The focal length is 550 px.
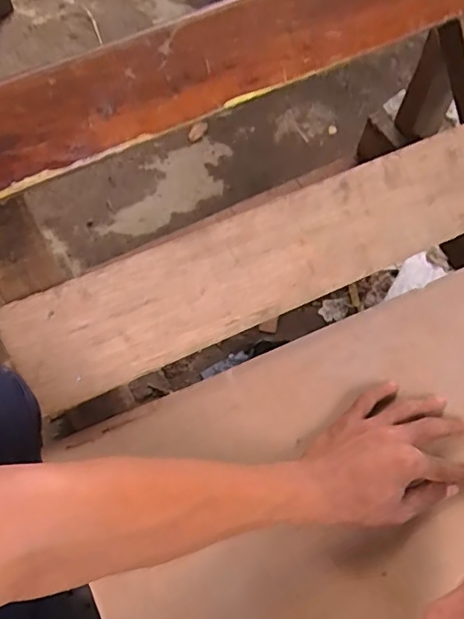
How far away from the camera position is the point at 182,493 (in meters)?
0.312

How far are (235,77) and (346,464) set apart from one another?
350 mm

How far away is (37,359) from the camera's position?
0.454 meters

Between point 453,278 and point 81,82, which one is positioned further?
point 453,278

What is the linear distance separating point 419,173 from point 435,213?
42mm

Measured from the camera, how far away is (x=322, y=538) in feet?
1.469

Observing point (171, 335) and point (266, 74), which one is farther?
point (266, 74)

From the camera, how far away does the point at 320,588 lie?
0.429 m

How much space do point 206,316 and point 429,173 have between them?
10.58 inches

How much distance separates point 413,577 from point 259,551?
0.127 meters

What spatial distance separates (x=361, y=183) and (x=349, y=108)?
82.3 cm

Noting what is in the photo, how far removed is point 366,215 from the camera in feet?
1.827

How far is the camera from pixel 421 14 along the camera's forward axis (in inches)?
23.30

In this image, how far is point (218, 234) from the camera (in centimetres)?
50.5

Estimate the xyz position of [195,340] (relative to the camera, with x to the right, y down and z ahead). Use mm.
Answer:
(-35, 29, 496)

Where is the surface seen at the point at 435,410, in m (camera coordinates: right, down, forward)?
(0.181, 0.093, 0.504)

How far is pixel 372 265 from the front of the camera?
1.811ft

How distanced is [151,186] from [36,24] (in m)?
0.592

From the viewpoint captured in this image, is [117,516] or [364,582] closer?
[117,516]

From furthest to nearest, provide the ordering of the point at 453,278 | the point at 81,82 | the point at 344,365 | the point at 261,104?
1. the point at 261,104
2. the point at 453,278
3. the point at 344,365
4. the point at 81,82

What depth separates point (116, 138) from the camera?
490mm

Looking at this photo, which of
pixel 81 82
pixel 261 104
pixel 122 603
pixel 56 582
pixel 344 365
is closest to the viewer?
pixel 56 582

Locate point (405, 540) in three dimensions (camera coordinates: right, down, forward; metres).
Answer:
(0.145, 0.195, 0.455)
